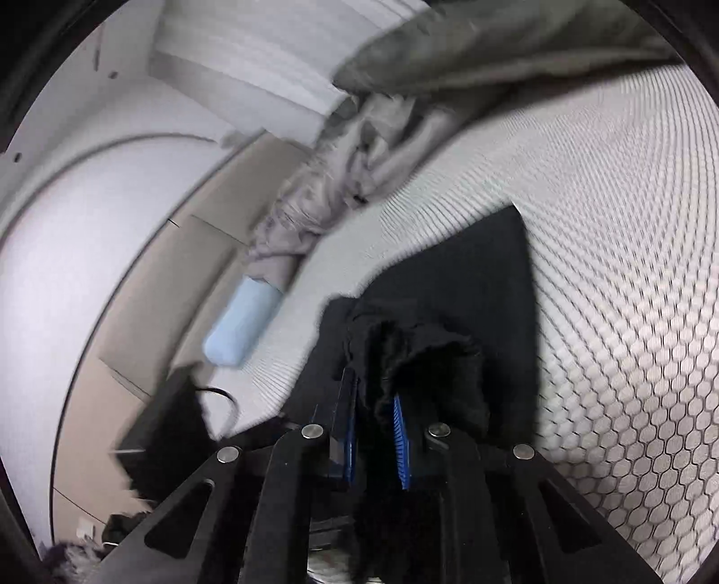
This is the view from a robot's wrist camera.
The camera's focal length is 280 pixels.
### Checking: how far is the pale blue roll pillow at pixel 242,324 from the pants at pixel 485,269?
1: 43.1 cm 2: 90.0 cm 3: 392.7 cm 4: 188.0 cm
2: 90.0 cm

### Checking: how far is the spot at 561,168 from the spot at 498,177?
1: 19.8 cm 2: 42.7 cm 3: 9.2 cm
3: 9.2 cm

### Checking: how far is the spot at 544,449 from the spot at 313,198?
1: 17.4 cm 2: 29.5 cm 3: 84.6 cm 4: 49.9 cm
3: 84.6 cm

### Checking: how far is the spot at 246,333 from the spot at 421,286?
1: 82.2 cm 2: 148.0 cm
1: 82.2 cm

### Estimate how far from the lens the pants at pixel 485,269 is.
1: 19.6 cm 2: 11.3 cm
1: 19.6 cm

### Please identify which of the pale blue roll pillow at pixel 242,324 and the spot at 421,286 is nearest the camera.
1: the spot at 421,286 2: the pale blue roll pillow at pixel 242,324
1: the spot at 421,286

